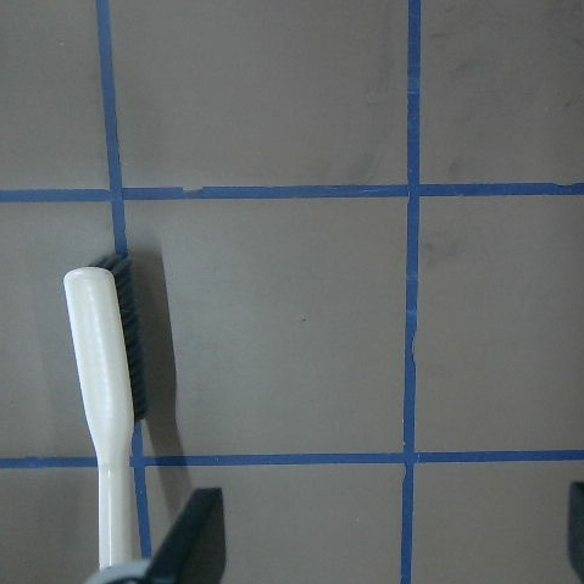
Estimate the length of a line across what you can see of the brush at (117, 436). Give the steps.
Actual span ≈ 23.1 cm
Edges: (96, 263), (131, 545)
Span in the image = √((131 − 96)² + (545 − 263)²) = 284 px
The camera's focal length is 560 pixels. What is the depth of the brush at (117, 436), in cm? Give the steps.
Depth = focal length × actual span ÷ span in the image = 560 × 23.1 ÷ 284 = 45.5 cm
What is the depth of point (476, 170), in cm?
46.0
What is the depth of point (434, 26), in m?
0.436
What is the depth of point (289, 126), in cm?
45.0
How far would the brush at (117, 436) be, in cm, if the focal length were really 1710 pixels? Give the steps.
Depth = focal length × actual span ÷ span in the image = 1710 × 23.1 ÷ 284 = 139.1 cm
